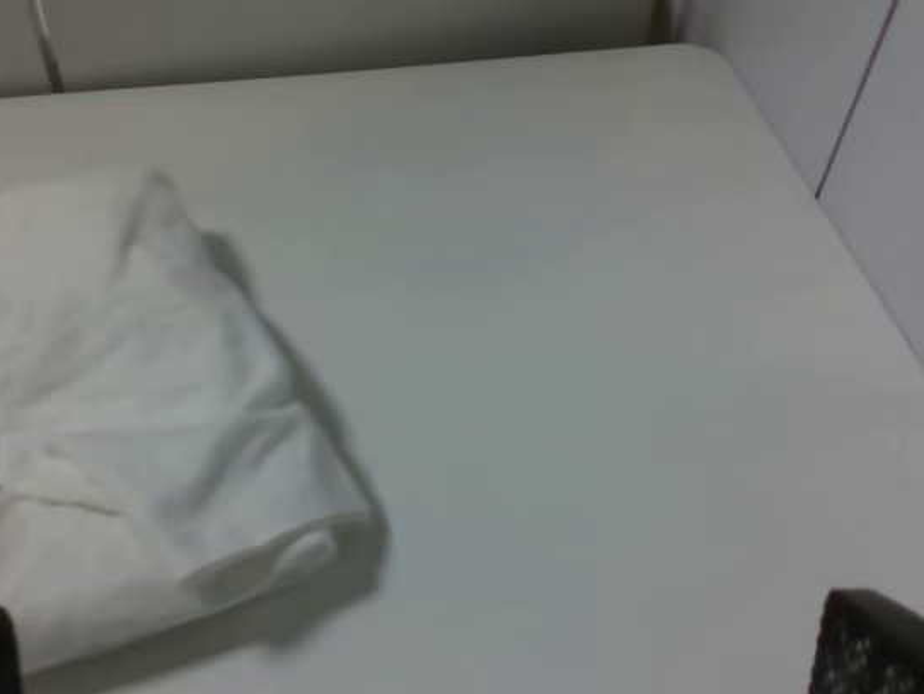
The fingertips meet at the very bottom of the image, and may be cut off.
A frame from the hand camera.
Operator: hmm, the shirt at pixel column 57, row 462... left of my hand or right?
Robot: left
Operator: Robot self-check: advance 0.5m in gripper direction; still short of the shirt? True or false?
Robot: false
